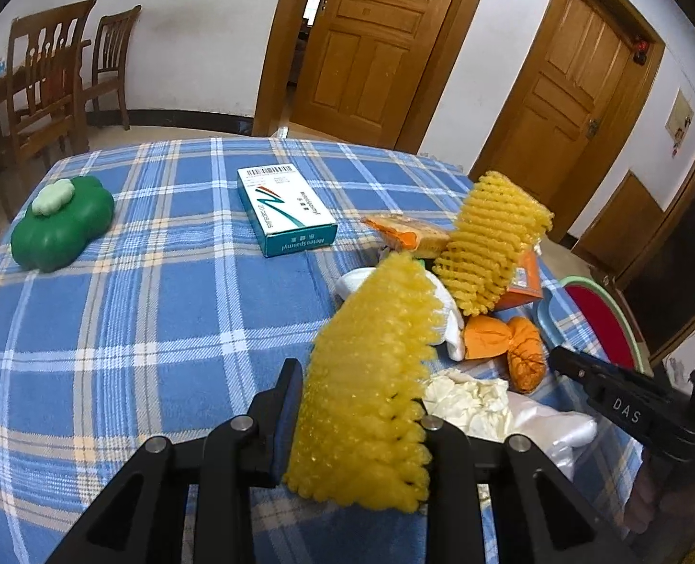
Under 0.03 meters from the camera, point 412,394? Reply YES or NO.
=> NO
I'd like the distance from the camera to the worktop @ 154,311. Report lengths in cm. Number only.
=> 13.6
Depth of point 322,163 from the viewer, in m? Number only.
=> 0.296
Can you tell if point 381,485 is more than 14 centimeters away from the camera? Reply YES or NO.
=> NO
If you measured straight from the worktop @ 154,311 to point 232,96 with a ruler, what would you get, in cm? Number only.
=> 179.5
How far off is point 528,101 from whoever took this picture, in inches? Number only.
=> 54.5
